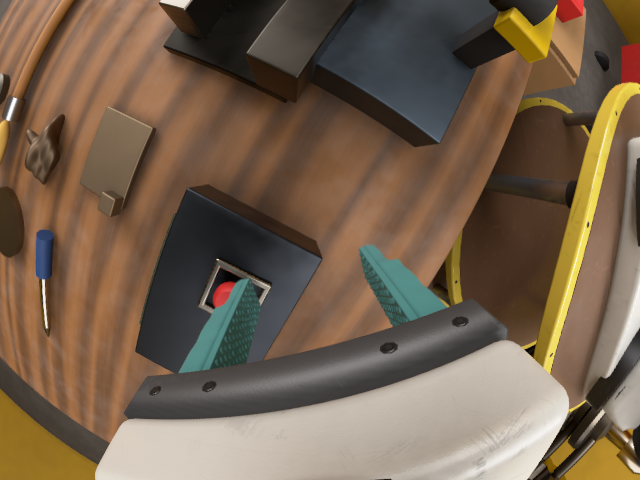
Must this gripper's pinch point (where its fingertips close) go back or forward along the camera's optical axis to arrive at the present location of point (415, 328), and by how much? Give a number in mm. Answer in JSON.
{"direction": "back", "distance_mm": 116}

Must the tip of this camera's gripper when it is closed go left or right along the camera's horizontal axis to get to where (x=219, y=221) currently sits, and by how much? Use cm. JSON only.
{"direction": "left", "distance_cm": 6.8}

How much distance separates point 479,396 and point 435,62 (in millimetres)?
243

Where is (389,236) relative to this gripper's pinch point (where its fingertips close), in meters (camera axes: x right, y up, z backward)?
(0.079, 0.030, -0.088)

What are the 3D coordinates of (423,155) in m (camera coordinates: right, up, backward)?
(0.105, 0.086, -0.254)

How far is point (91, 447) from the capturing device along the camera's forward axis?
132.5 cm

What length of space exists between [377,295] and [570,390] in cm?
41.7

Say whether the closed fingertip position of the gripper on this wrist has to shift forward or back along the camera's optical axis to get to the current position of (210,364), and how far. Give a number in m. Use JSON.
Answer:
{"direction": "back", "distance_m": 0.091}

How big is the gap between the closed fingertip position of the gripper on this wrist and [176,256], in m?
0.11

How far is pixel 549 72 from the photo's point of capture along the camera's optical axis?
67.4 centimetres

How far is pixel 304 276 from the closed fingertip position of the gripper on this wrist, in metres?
0.03

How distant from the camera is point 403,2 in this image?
0.17m

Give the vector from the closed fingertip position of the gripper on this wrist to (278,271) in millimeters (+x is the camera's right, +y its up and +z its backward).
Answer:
(-24, 2, -26)

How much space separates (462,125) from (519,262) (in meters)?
0.34

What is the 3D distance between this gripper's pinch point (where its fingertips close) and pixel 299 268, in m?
0.03

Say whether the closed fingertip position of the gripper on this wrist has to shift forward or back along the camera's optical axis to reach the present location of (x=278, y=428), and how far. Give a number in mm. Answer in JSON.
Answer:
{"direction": "back", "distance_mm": 137}

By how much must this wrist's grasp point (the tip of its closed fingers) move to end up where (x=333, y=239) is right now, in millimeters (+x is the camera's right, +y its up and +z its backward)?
(21, 27, -82)

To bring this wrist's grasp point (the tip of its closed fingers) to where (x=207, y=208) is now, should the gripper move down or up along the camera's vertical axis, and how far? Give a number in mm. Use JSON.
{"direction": "up", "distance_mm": 50}

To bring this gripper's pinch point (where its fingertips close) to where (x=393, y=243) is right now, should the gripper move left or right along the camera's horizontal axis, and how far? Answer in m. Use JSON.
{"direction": "right", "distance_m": 0.084}

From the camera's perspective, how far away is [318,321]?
28.7 cm
